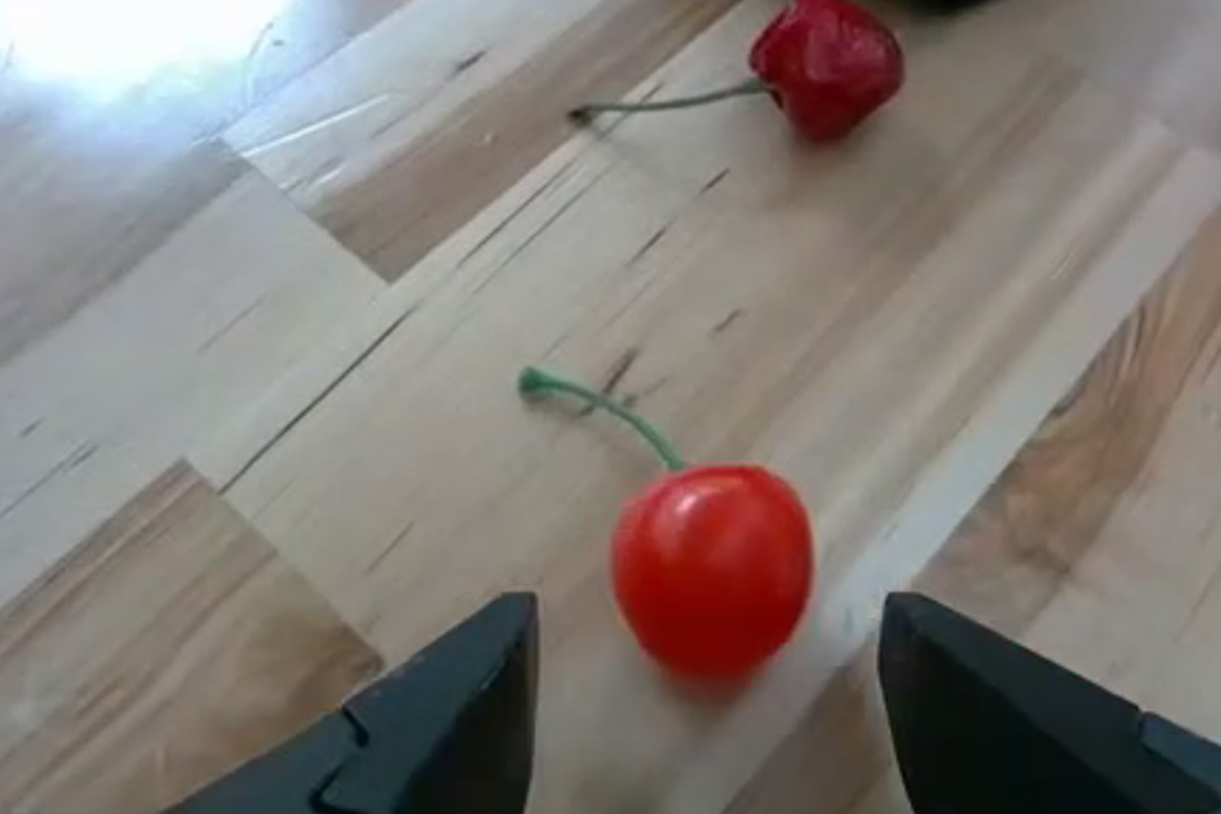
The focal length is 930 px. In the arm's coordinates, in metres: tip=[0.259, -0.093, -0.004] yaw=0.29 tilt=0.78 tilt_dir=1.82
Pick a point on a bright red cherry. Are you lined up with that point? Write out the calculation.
Bright red cherry: pixel (707, 564)
Where the gripper would land if lowered straight down: (728, 642)
Error right in the image: about -0.003 m
Error up in the image: about 0.006 m
Image right, in the arm's axes = (cos(yaw), sin(yaw)) = (cos(0.29), sin(0.29)) = (0.958, 0.286)
Image up, in the arm's axes = (-sin(yaw), cos(yaw)) = (-0.286, 0.958)
Move = error right * image right + error up * image up = -0.003 * (0.958, 0.286) + 0.006 * (-0.286, 0.958) = (-0.005, 0.005) m
New position = tip + move = (0.259, -0.093) + (-0.005, 0.005) = (0.254, -0.088) m
Length of the move = sqrt((-0.005)^2 + 0.005^2) = 0.007 m
Lined up (within 0.02 m)? 0.007 < 0.02, so yes
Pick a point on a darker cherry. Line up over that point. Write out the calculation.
Darker cherry: pixel (826, 58)
Where the gripper would land if lowered straight down: (728, 642)
Error right in the image: about 0.018 m
Error up in the image: about 0.088 m
Image right, in the arm's axes = (cos(yaw), sin(yaw)) = (cos(0.29), sin(0.29)) = (0.958, 0.286)
Image up, in the arm's axes = (-sin(yaw), cos(yaw)) = (-0.286, 0.958)
Move = error right * image right + error up * image up = 0.018 * (0.958, 0.286) + 0.088 * (-0.286, 0.958) = (-0.008, 0.089) m
New position = tip + move = (0.259, -0.093) + (-0.008, 0.089) = (0.251, -0.004) m
Length of the move = sqrt((-0.008)^2 + 0.089^2) = 0.089 m
Already lined up (within 0.02 m)? 0.089 >= 0.02, so no
